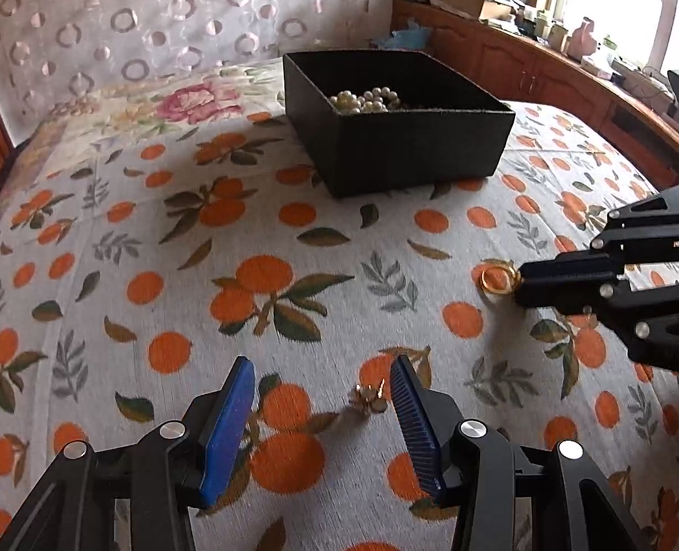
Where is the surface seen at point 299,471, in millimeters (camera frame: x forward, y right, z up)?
(111, -14, -72)

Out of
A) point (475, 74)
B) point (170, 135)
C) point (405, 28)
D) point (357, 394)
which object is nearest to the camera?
point (357, 394)

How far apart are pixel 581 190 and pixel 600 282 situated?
6.73 inches

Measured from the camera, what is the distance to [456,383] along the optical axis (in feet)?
0.45

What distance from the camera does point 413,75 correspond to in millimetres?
264

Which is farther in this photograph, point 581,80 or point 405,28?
point 405,28

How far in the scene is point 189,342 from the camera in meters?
0.14

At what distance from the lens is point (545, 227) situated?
206 millimetres

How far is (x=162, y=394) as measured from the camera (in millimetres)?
124

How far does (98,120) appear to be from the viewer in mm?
791

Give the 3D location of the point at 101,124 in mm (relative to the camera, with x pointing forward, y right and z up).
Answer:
(776, -710, 461)

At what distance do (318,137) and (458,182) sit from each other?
10.2cm

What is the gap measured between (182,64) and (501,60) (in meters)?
1.67

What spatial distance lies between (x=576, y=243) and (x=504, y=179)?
0.07 meters

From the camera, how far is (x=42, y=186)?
0.677 ft

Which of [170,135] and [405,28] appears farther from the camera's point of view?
[405,28]

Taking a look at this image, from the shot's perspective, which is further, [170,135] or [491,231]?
[170,135]

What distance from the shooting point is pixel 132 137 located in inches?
29.31

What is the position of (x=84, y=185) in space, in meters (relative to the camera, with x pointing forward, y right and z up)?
(0.206, -0.197, 0.071)

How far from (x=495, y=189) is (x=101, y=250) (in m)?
0.27

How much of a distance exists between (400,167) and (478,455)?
0.17 m

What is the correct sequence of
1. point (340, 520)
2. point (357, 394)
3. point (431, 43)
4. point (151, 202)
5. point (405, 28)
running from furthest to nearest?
point (405, 28) → point (431, 43) → point (151, 202) → point (357, 394) → point (340, 520)

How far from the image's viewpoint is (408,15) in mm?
1619
